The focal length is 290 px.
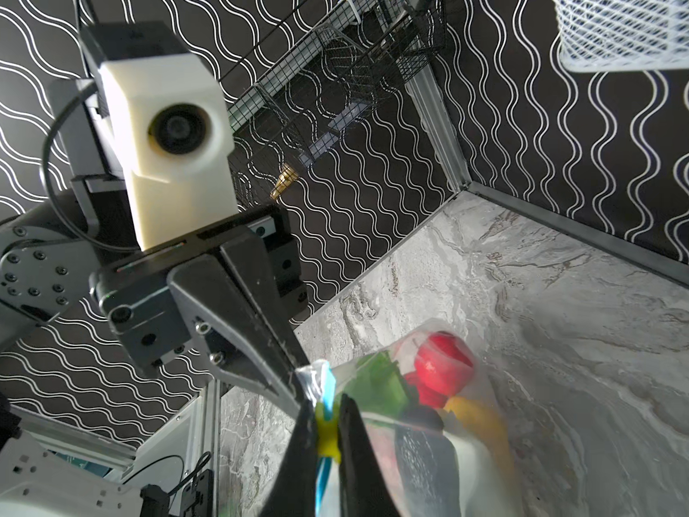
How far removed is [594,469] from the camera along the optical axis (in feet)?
0.974

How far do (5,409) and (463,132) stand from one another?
0.772 m

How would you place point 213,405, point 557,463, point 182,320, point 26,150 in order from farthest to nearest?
point 213,405, point 26,150, point 557,463, point 182,320

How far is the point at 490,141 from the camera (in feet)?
1.759

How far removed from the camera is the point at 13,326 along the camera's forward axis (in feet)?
0.603

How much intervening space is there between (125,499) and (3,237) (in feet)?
1.250

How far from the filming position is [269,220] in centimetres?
17.1

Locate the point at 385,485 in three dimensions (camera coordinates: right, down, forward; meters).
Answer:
(0.009, 0.046, 0.064)

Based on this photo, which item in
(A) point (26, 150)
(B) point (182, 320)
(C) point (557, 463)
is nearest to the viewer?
(B) point (182, 320)

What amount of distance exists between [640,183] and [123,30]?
0.503m

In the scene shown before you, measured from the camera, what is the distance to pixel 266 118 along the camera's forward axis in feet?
1.626

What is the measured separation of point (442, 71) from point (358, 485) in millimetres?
602

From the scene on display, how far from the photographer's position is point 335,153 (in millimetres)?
572

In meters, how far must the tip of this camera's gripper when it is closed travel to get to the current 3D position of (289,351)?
0.027

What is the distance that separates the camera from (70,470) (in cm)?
33.0

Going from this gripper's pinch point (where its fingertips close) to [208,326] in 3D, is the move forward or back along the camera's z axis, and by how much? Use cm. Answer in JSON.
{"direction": "forward", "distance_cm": 3.6}

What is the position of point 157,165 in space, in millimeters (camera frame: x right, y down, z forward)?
(-70, -33, 103)

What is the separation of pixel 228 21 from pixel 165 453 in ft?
2.678

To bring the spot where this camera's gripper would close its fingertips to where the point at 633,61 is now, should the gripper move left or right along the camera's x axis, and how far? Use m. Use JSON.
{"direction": "right", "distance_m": 0.157}

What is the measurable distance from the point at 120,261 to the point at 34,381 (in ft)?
2.329

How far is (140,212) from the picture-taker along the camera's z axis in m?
0.126

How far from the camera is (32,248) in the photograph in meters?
0.167

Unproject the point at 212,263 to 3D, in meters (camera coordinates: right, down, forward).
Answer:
(-0.062, 0.002, 0.131)

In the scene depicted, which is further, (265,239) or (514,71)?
(514,71)

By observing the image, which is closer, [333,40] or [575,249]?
[575,249]

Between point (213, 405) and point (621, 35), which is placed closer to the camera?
point (621, 35)

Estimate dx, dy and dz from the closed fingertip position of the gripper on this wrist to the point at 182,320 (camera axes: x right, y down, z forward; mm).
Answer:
(-73, -20, 41)
